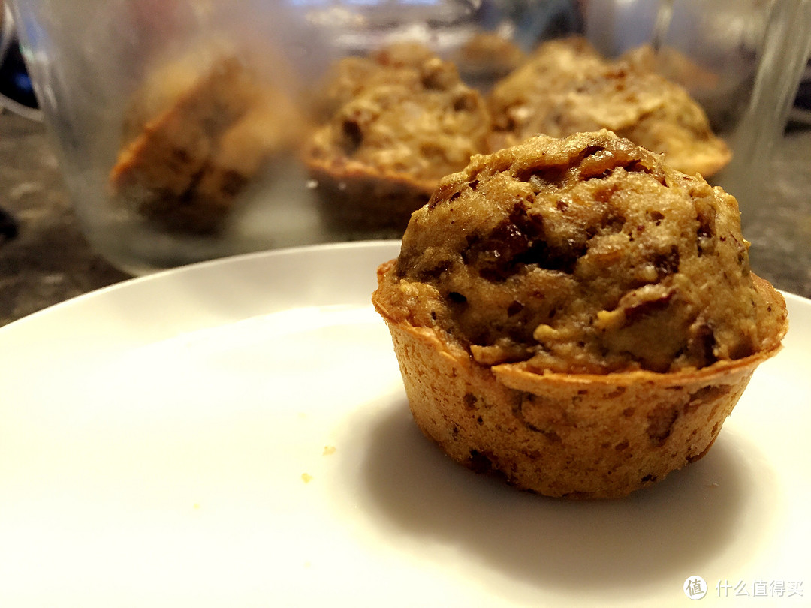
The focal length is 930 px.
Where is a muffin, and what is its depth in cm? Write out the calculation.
Location: (577, 315)
Edges: (375, 302), (784, 328)
Apparent size = √((784 - 375)² + (328 - 302)²) = 410 px
Actual size ≈ 7.0 cm
Depth = focal length × actual size / apparent size = 930 × 7.0 / 410 = 15.9 cm
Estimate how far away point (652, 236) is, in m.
0.153
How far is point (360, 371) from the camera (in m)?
0.204
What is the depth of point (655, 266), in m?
0.152
